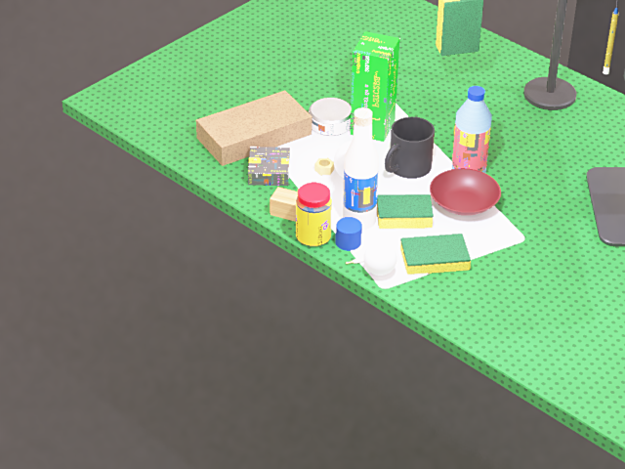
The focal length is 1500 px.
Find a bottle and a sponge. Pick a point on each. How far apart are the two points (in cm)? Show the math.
Bottle: at (361, 172), depth ≈ 255.5 cm
Sponge: at (404, 211), depth ≈ 263.2 cm
Difference in the image plane ≈ 10.2 cm
Depth difference = 263.2 − 255.5 = 7.7 cm
Straight-line distance = √(difference in the image plane² + depth difference²) = √(10.2² + 7.7²) = 12.8 cm
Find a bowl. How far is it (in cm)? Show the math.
Position in the image: (465, 191)
Edges: (430, 191), (500, 191)
Apparent size = 500 − 430 = 70 px
True size ≈ 12.6 cm
Depth = focal length × true size / apparent size = 1500 × 12.6 / 70 = 270.0 cm
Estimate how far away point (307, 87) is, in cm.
297.7
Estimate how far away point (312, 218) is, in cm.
255.6
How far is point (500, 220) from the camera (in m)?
2.664
